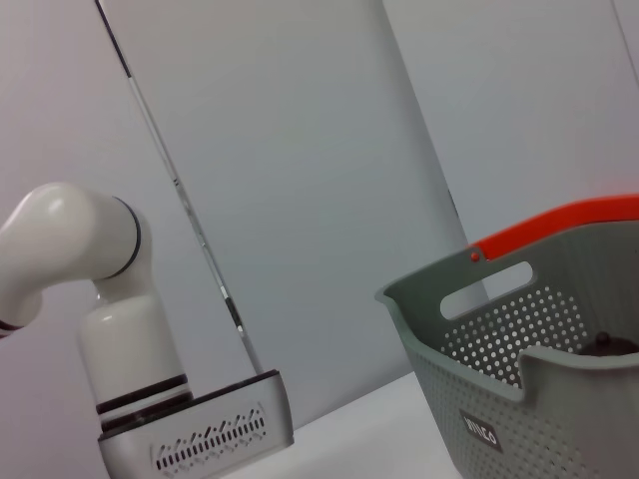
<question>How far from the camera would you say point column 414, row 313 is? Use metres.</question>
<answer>0.612 m</answer>
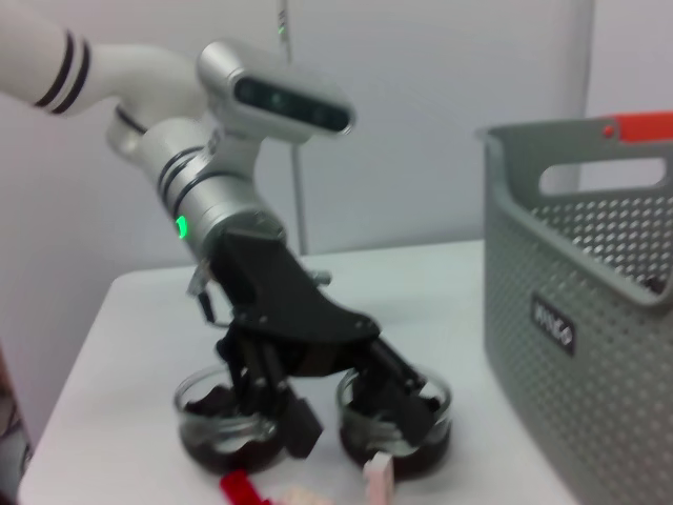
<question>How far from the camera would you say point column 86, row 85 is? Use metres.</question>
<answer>0.412 m</answer>
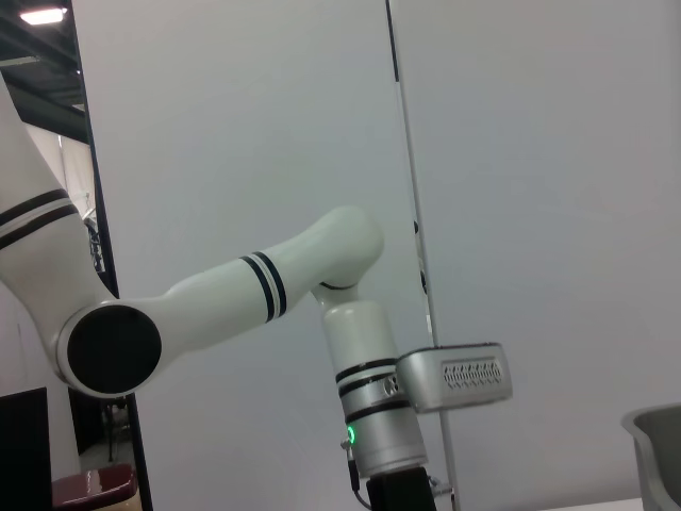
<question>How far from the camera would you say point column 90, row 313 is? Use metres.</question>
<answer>0.421 m</answer>
